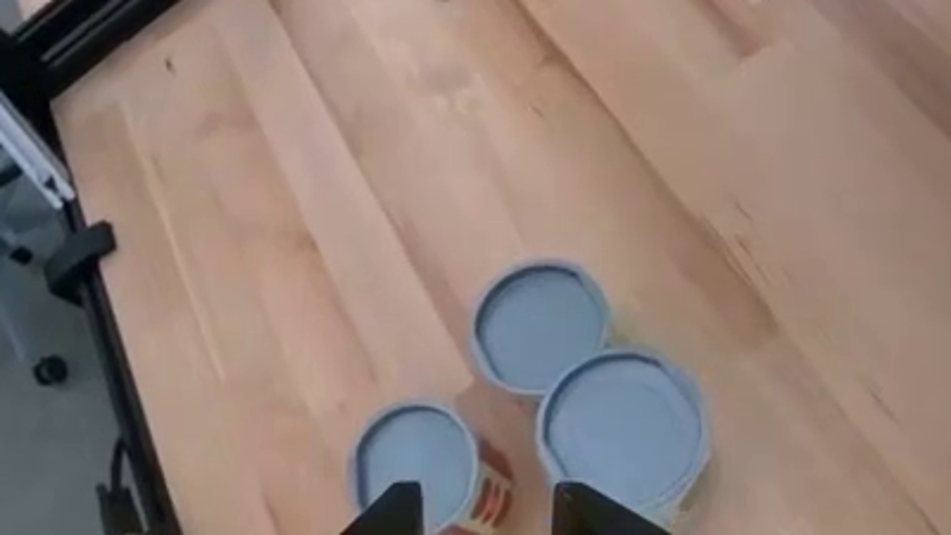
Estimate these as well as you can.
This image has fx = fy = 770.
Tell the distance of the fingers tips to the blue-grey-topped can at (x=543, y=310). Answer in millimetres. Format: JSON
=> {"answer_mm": 250}
